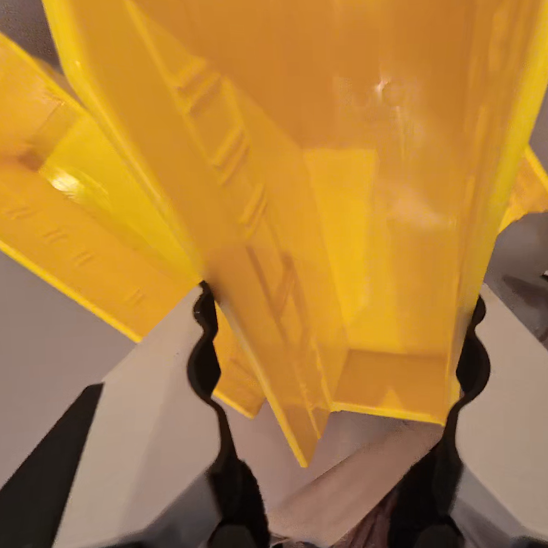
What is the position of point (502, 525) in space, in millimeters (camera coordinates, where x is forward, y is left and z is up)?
(53, -37, -40)

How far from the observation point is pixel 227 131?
15.5cm

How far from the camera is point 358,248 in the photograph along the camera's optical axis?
238mm

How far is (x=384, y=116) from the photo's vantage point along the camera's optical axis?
19.1 centimetres

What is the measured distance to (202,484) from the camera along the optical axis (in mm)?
66

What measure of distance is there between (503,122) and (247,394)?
306 millimetres

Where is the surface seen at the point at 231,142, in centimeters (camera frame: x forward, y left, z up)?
(15.6, 1.3, 4.7)

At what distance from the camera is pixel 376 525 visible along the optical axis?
530mm

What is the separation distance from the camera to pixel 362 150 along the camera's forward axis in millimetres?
204

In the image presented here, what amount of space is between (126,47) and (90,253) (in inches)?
9.96

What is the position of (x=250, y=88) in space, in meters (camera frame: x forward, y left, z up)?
(0.167, 0.007, 0.071)

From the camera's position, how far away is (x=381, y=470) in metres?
0.492

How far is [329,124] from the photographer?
0.200 meters

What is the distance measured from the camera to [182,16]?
134 mm
